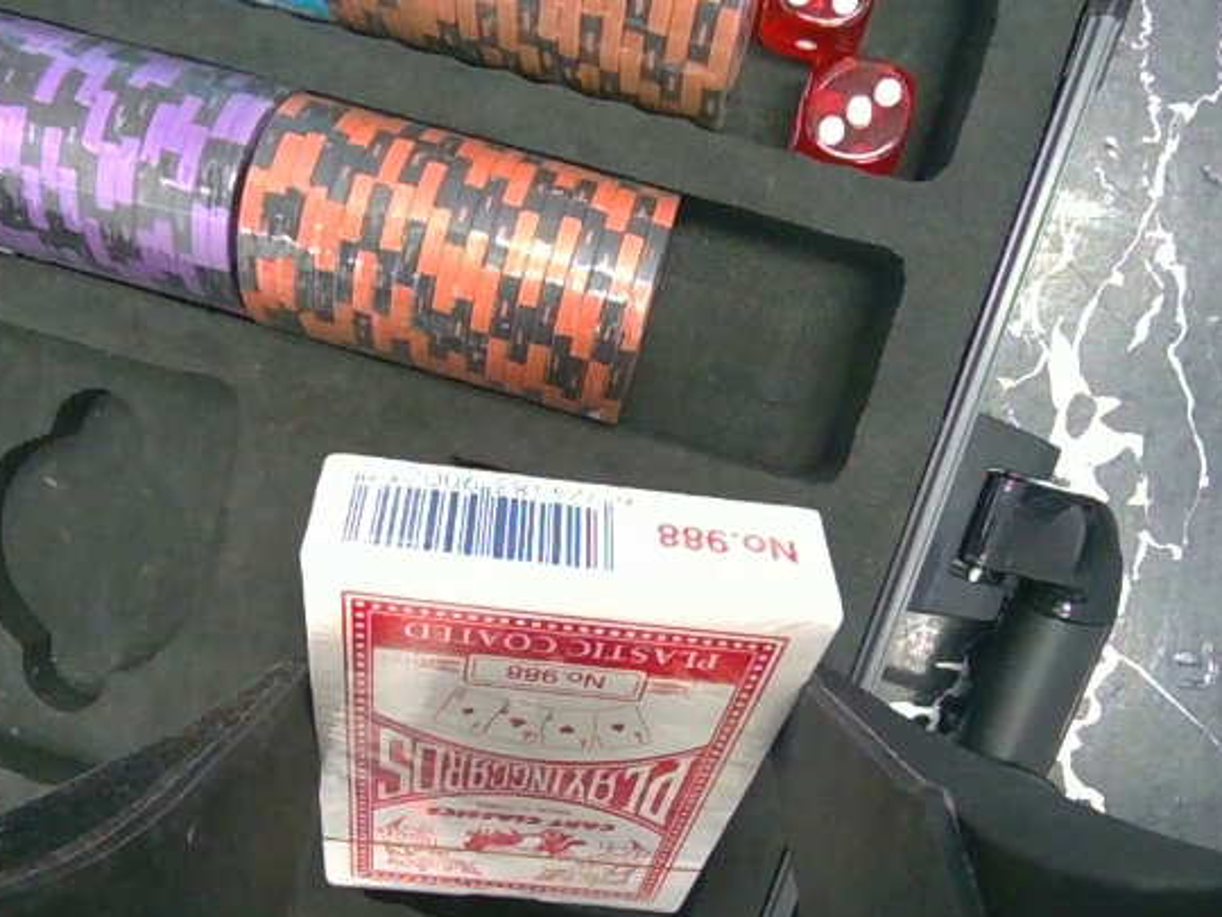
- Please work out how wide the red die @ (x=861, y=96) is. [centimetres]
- 1.8 cm.
